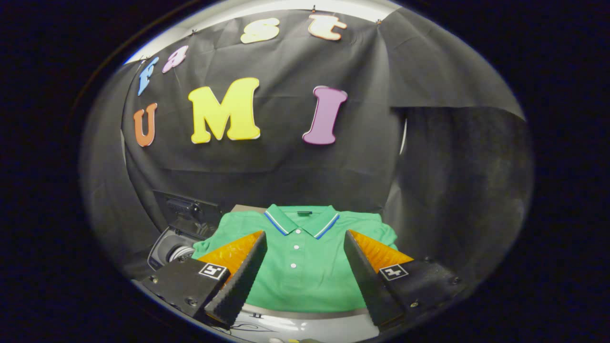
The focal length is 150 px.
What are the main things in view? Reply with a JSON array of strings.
["shirt", "cut-out letters", "black backdrop", "gripper fingers", "white work surface"]
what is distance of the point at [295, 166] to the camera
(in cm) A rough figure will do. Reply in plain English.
Somewhere near 70 centimeters.
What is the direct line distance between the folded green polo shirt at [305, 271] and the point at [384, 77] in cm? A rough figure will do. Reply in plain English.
My estimate is 80 centimeters.
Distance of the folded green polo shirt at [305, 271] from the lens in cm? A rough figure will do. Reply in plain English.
About 18 centimeters from the camera.
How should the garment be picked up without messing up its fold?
Support it from underneath on both sides and lift it slowly, keeping it level.
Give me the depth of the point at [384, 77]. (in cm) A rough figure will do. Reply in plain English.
Looks like 49 centimeters.
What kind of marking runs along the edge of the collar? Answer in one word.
Stripe
